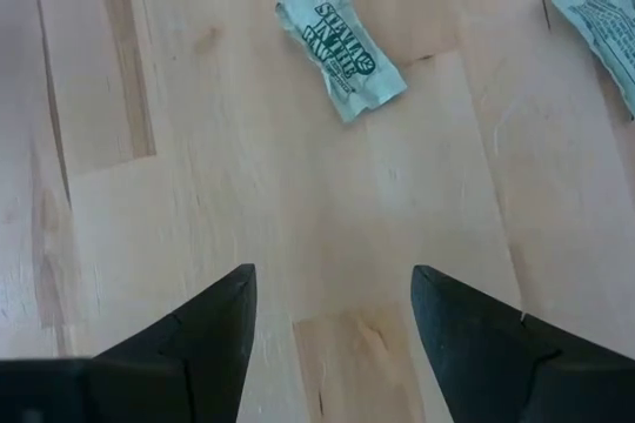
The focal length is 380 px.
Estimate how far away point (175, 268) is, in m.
0.159
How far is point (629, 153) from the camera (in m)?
0.138
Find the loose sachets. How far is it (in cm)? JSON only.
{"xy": [341, 59], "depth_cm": 14.7}
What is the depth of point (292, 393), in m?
0.149
